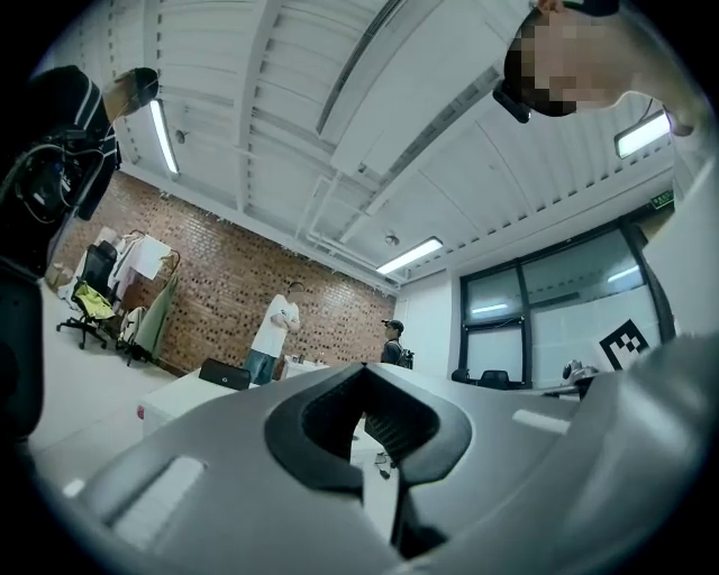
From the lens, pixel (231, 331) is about 1.94 m away.
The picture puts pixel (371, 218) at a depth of 2.31 m.
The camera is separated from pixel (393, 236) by 2.05 m.
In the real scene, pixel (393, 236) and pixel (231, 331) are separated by 2.52 m, point to point.
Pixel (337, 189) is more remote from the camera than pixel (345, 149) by 0.75 m.
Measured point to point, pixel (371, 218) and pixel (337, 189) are 0.62 m apart.
